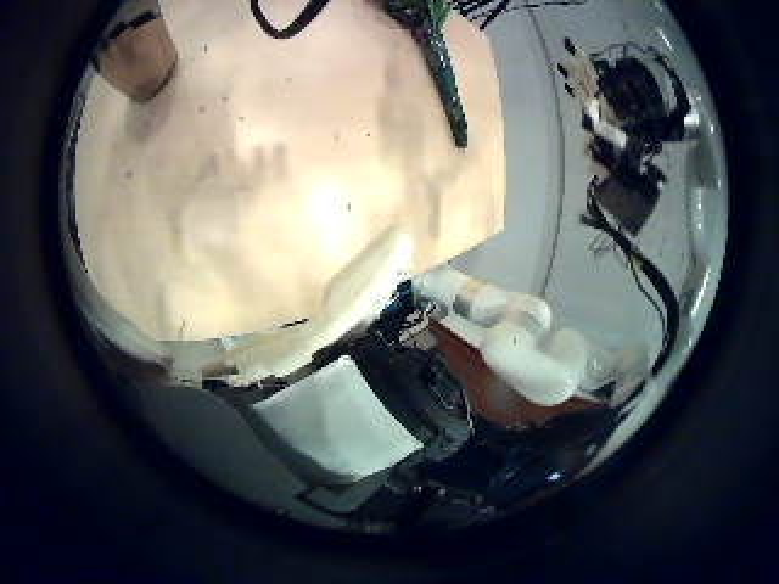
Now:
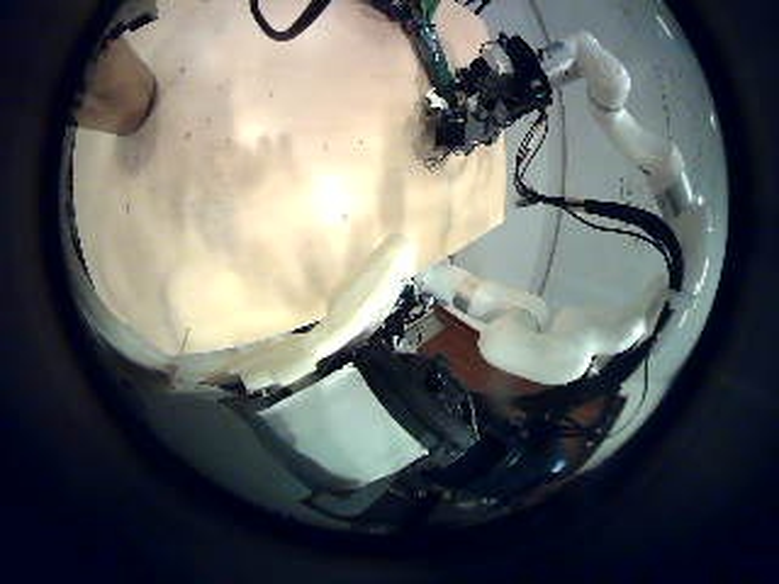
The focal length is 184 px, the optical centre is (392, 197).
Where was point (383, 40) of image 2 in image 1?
[392, 44]
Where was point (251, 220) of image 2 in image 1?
[255, 205]
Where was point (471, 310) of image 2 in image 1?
[471, 314]
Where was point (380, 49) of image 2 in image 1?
[390, 53]
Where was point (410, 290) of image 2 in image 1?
[407, 290]
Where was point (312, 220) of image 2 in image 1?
[316, 210]
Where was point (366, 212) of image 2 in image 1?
[369, 207]
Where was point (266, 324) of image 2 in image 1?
[259, 318]
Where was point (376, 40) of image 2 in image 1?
[385, 44]
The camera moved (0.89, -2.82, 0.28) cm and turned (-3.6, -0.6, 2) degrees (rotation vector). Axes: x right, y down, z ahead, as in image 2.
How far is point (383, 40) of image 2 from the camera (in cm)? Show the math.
Same point in image 1: (392, 44)
Lens distortion: too large to triangulate
Depth by eye ≈ 28.2 cm
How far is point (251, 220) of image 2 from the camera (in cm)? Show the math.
Same point in image 1: (255, 205)
Lens distortion: too large to triangulate
Depth by eye ≈ 21.6 cm
